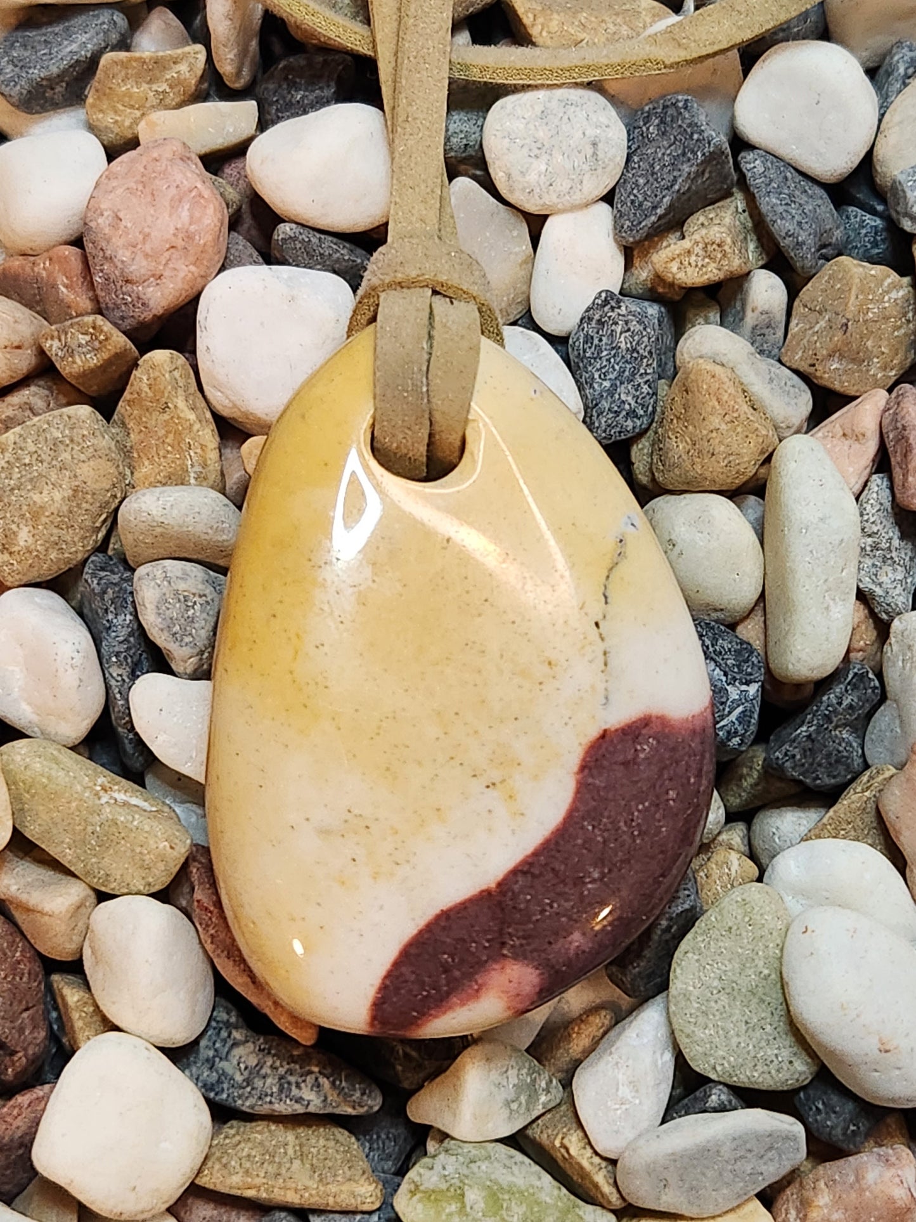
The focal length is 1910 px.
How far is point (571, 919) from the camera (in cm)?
11.7
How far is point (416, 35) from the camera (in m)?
0.122
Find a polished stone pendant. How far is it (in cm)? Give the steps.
Position in the image: (446, 714)
Edge pixels: (441, 1032), (485, 342)
Apparent size = sqrt((485 - 441)^2 + (1032 - 342)^2) = 691 px
Real size ≈ 4.2 cm
Depth = focal length * real size / apparent size = 1910 * 4.2 / 691 = 11.6 cm
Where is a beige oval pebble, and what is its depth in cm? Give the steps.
Position in the image: (807, 561)
Edge pixels: (807, 436), (810, 681)
Apparent size = sqrt((810 - 807)^2 + (681 - 436)^2) = 245 px
Real size ≈ 1.6 cm
Depth = focal length * real size / apparent size = 1910 * 1.6 / 245 = 12.5 cm
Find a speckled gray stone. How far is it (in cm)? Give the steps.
Position in the image: (270, 1073)
Edge pixels: (184, 1049), (380, 1103)
Apparent size = sqrt((380 - 184)^2 + (1103 - 1049)^2) = 203 px
Real size ≈ 1.3 cm
Depth = focal length * real size / apparent size = 1910 * 1.3 / 203 = 12.2 cm
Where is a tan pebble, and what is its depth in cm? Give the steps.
Position in the image: (292, 1166)
Edge pixels: (209, 1154), (378, 1181)
Apparent size = sqrt((378 - 209)^2 + (1181 - 1154)^2) = 171 px
Real size ≈ 1.1 cm
Depth = focal length * real size / apparent size = 1910 * 1.1 / 171 = 12.3 cm
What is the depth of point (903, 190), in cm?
12.8
